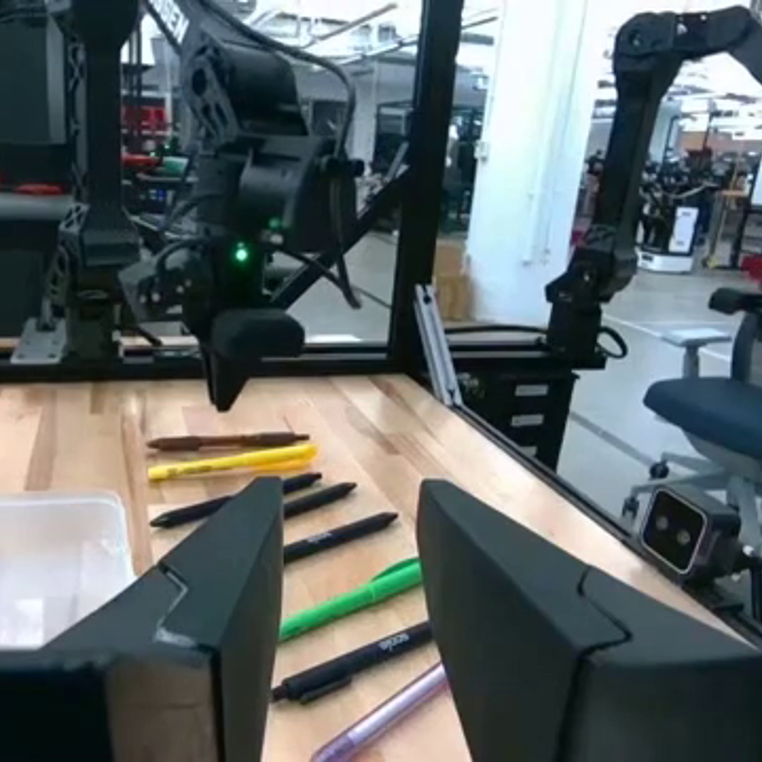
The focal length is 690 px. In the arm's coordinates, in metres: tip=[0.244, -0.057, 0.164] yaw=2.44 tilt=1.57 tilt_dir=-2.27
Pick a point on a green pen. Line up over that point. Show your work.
Green pen: pixel (398, 578)
Going straight down, the gripper lands: below the image
Gap right in the image ≈ 0.069 m
Gap up in the image ≈ 0.262 m
Image right, in the arm's axes = (cos(yaw), sin(yaw)) = (cos(2.44), sin(2.44)) = (-0.764, 0.645)
Image up, in the arm's axes = (-sin(yaw), cos(yaw)) = (-0.645, -0.764)
Move = gap right × image right + gap up × image up = 0.069 × (-0.764, 0.645) + 0.262 × (-0.645, -0.764) = (-0.222, -0.156) m
New position = tip + move = (0.244, -0.057) + (-0.222, -0.156) = (0.022, -0.213) m
Length of the move = √((-0.222)² + (-0.156)²) = 0.271 m
Already lined up (within 0.02 m)? 0.271 ≥ 0.02, so no
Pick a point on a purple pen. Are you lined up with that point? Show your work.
Purple pen: pixel (379, 720)
Going straight down, the gripper lands: below the image
Gap right in the image ≈ 0.043 m
Gap up in the image ≈ 0.149 m
Image right, in the arm's axes = (cos(yaw), sin(yaw)) = (cos(2.44), sin(2.44)) = (-0.764, 0.645)
Image up, in the arm's axes = (-sin(yaw), cos(yaw)) = (-0.645, -0.764)
Move = gap right × image right + gap up × image up = 0.043 × (-0.764, 0.645) + 0.149 × (-0.645, -0.764) = (-0.129, -0.086) m
New position = tip + move = (0.244, -0.057) + (-0.129, -0.086) = (0.115, -0.143) m
Length of the move = √((-0.129)² + (-0.086)²) = 0.155 m
Lined up (within 0.02 m)? 0.155 ≥ 0.02, so no
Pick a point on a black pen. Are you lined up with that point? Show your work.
Black pen: pixel (318, 680)
Going straight down, the gripper lands: below the image
Gap right in the image ≈ 0.016 m
Gap up in the image ≈ 0.177 m
Image right, in the arm's axes = (cos(yaw), sin(yaw)) = (cos(2.44), sin(2.44)) = (-0.764, 0.645)
Image up, in the arm's axes = (-sin(yaw), cos(yaw)) = (-0.645, -0.764)
Move = gap right × image right + gap up × image up = 0.016 × (-0.764, 0.645) + 0.177 × (-0.645, -0.764) = (-0.126, -0.125) m
New position = tip + move = (0.244, -0.057) + (-0.126, -0.125) = (0.118, -0.182) m
Length of the move = √((-0.126)² + (-0.125)²) = 0.177 m
Lined up (within 0.02 m)? 0.177 ≥ 0.02, so no
